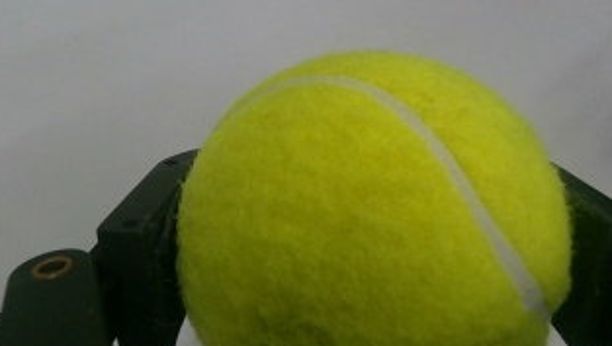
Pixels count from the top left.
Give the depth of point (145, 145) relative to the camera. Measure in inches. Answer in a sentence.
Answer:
Point (145, 145) sits about 8.1 inches away.
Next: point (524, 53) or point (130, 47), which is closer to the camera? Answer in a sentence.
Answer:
Point (130, 47) sits closer.
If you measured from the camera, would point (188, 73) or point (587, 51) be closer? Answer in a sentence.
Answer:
I'd say point (188, 73).
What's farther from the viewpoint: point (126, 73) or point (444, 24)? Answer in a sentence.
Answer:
Point (444, 24) is further away.
